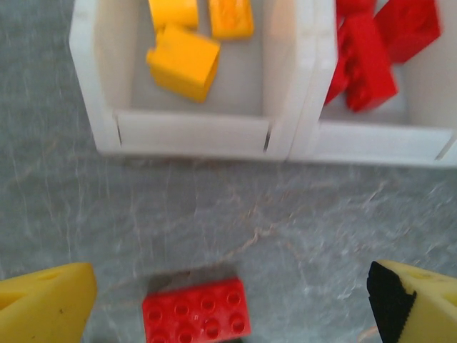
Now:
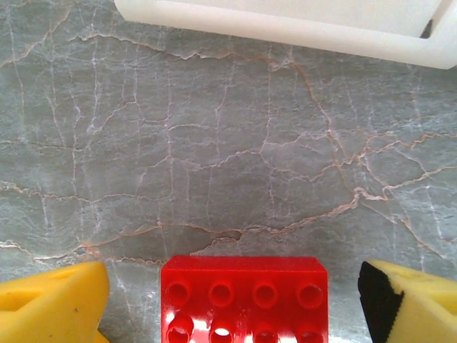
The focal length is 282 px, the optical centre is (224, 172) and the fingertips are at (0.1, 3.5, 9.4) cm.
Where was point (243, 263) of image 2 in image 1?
[193, 289]
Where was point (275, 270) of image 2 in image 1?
[212, 288]
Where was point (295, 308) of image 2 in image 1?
[227, 310]
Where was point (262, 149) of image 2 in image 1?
[195, 214]
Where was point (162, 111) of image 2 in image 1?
[128, 200]
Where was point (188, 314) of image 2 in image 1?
[162, 328]
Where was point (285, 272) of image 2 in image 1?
[218, 288]
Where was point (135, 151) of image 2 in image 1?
[112, 228]
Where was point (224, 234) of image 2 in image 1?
[179, 273]
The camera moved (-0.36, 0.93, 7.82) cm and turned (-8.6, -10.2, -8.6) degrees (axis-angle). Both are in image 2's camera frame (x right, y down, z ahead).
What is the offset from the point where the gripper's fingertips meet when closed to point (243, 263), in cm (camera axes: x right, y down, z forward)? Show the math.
In image 1: (193, 289)
Lens distortion: small
Corrected for the turn = (193, 289) rotated by (8.6, 10.2, 8.6) degrees = (230, 239)
Parallax in y = 239 - 263 = -24 px
Pixels from centre = 239 - 172 = 67 px
Depth = (focal length * move down - pixels from centre * move ahead) / parallax = (282 * 0.93 - 67 * 7.82) / (-24) = (262.26 - 523.94) / (-24) = -261.68 / (-24) = 10.9 cm
Right of the camera = (x - centre x) * depth / focal length = (243 - 224) * 10.9 / 282 = 0.7 cm
Down from the camera = (y - centre y) * depth / focal length = (263 - 172) * 10.9 / 282 = 3.5 cm
Offset = (right, down, depth) - fingertips = (0.7, 3.5, 10.9) - (0.1, 3.5, 9.4) = (0.6, 0.0, 1.5) cm
Between the fingers? maybe
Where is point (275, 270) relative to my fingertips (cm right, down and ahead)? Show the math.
In image 1: (212, 288)
Lens distortion: small
Corrected for the turn = (212, 288) rotated by (8.6, 10.2, 8.6) degrees = (248, 242)
Parallax in y = 242 - 270 = -28 px
Pixels from centre = 242 - 172 = 70 px
Depth = (focal length * move down - pixels from centre * move ahead) / parallax = (282 * 0.93 - 70 * 7.82) / (-28) = (262.26 - 547.4) / (-28) = -285.14 / (-28) = 10.2 cm
Right of the camera = (x - centre x) * depth / focal length = (275 - 224) * 10.2 / 282 = 1.8 cm
Down from the camera = (y - centre y) * depth / focal length = (270 - 172) * 10.2 / 282 = 3.5 cm
Offset = (right, down, depth) - fingertips = (1.8, 3.5, 10.2) - (0.1, 3.5, 9.4) = (1.7, 0.0, 0.8) cm
Between the fingers? maybe
